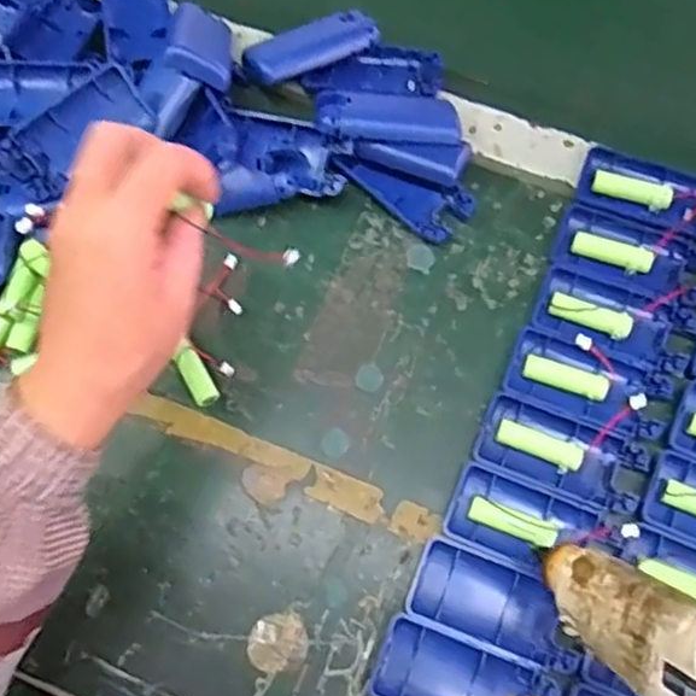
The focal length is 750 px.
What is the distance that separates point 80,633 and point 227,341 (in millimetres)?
186

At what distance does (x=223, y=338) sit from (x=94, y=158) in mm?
169

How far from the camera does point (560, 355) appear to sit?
0.455 m

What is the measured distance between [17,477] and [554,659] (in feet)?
0.930

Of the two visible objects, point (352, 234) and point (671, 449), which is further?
point (352, 234)

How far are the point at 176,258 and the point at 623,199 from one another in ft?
0.976

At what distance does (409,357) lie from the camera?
463 millimetres

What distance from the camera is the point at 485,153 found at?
49.6 cm

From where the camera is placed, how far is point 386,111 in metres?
0.482

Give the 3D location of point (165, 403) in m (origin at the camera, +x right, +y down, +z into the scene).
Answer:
(-0.111, 0.034, 0.457)

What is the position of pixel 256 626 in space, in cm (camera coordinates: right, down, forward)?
(-5.1, 15.5, 41.9)

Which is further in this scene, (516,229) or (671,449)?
(516,229)

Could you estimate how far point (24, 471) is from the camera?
0.315 meters

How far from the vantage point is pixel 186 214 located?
0.355 metres

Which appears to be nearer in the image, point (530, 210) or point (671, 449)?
point (671, 449)

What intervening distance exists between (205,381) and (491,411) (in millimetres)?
173

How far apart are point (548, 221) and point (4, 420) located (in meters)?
0.343

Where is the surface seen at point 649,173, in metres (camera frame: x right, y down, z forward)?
(0.195, -0.113, 0.477)

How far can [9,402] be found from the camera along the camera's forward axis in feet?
1.048

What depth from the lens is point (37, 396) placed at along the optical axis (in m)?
0.318

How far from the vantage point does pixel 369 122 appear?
18.67 inches
